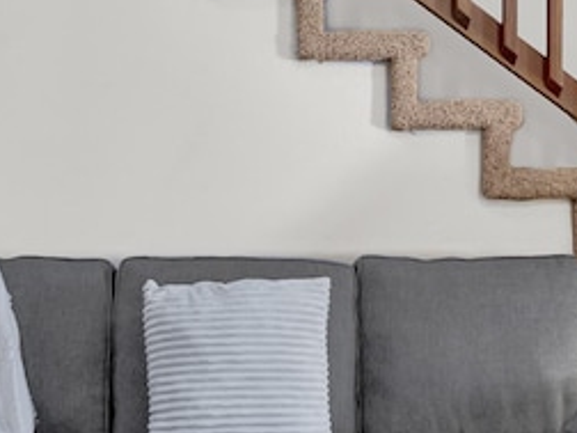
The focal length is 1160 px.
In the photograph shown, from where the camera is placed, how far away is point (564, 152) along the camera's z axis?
3822 millimetres

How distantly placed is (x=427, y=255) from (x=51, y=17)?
1.18 m

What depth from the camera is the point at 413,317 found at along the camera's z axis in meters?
2.77

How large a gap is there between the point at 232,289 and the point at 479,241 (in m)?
0.77

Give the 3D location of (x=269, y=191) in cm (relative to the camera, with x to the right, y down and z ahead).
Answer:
(-5, -7, 309)

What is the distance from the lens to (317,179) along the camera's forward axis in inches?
122

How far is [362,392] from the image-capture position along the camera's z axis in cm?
278

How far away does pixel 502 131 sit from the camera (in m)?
3.07

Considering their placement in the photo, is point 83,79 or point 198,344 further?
point 83,79

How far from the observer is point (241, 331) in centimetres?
261

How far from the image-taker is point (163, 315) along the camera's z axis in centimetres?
265

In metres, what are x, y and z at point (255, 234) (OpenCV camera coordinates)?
(-0.09, 0.05, 3.10)

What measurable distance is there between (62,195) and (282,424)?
3.08 ft

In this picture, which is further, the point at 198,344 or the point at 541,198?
the point at 541,198

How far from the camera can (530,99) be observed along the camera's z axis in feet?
12.5

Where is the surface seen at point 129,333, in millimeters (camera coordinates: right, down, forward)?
(-376, 274, 2746)

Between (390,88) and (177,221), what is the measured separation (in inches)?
26.2

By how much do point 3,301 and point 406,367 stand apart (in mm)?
950

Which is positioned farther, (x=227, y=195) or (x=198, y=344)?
(x=227, y=195)

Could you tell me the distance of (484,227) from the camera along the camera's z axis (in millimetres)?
3107

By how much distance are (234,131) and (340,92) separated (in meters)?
0.30
